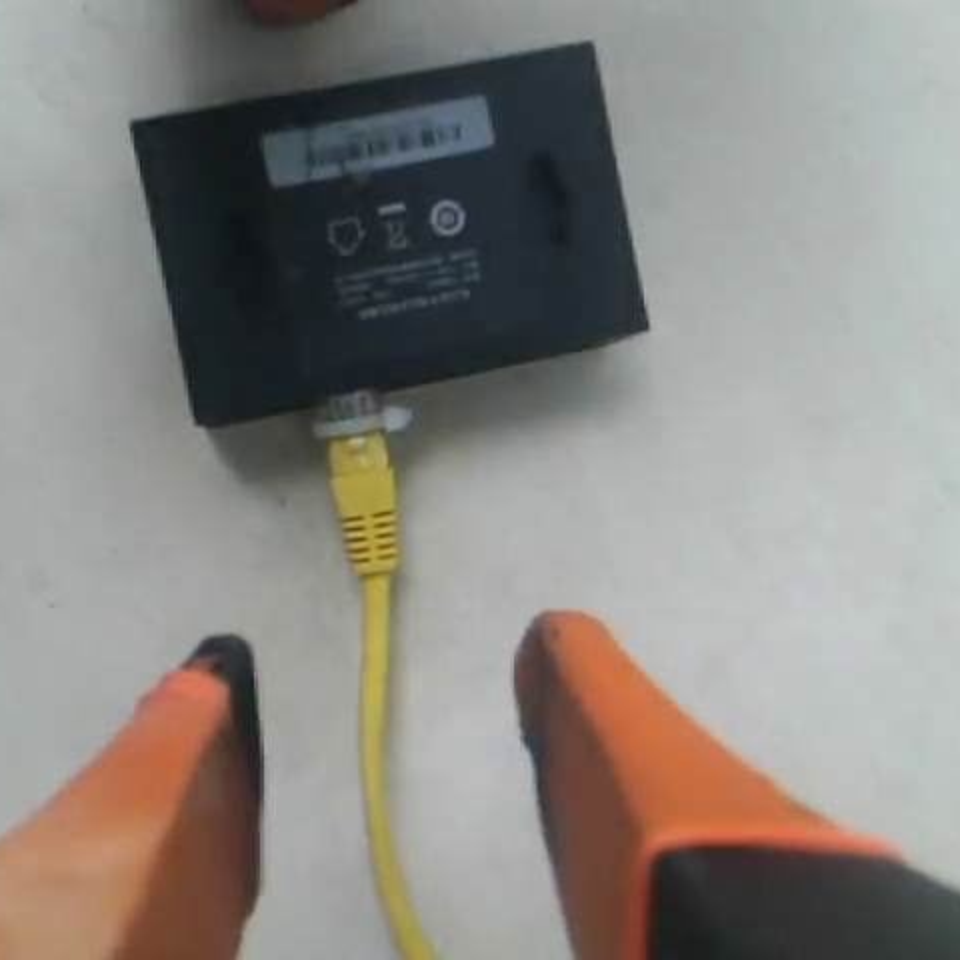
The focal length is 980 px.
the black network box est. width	2.1 inches.
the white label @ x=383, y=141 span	1.6 inches.
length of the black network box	3.2 inches.
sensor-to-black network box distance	6.8 inches.
